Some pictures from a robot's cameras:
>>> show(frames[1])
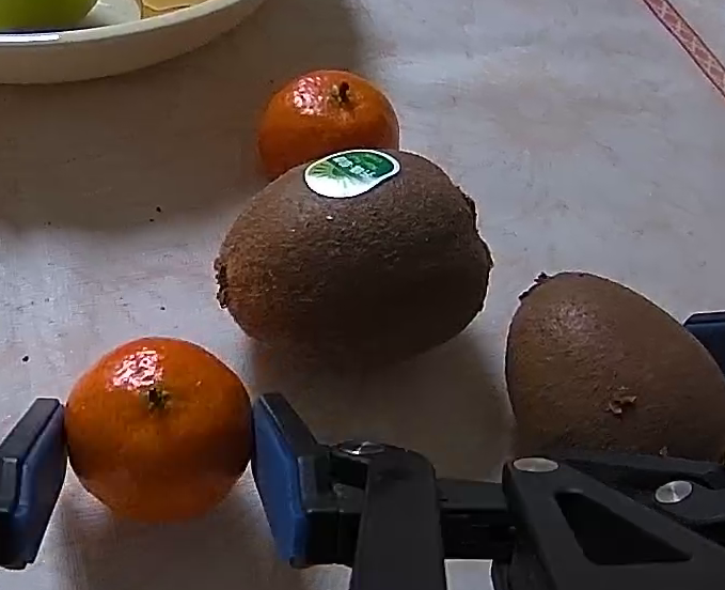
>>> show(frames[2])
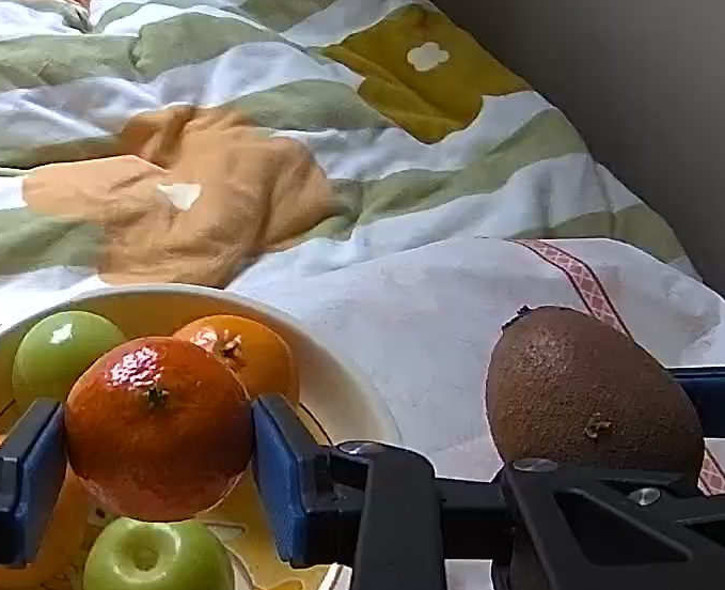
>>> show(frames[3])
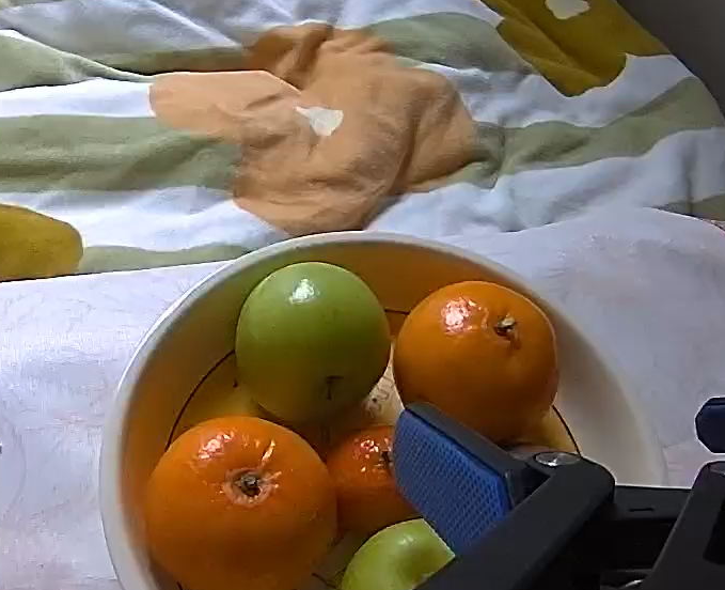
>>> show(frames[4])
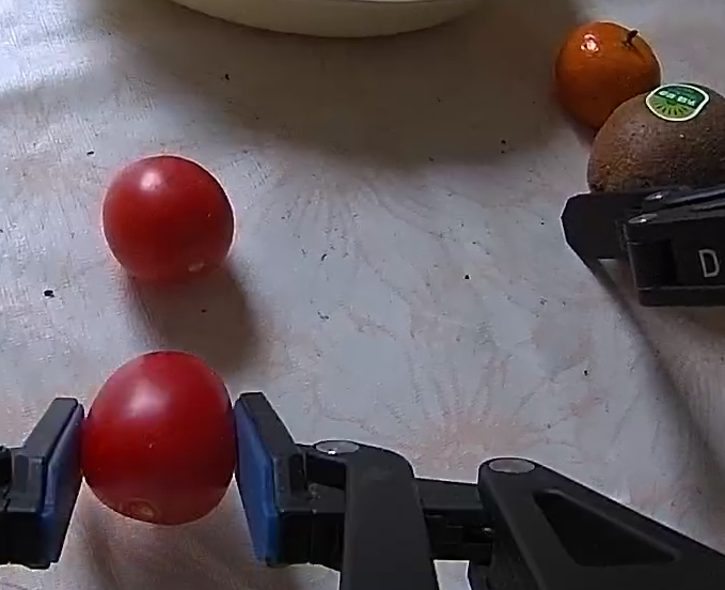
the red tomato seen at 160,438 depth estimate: 133mm
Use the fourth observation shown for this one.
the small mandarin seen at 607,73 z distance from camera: 250mm
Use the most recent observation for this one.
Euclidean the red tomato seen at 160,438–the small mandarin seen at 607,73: 192mm
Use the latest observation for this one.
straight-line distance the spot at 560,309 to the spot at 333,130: 85mm
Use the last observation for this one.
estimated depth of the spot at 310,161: 229mm
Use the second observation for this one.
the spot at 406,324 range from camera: 416mm
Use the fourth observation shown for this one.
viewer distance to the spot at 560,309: 223mm
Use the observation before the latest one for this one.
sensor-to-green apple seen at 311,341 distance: 260mm
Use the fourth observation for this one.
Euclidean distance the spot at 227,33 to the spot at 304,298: 103mm
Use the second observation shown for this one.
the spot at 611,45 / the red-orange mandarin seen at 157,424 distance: 1036mm
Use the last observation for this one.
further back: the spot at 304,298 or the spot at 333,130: The spot at 333,130
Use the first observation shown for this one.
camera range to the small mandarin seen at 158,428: 133mm
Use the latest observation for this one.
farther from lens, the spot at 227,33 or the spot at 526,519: The spot at 227,33
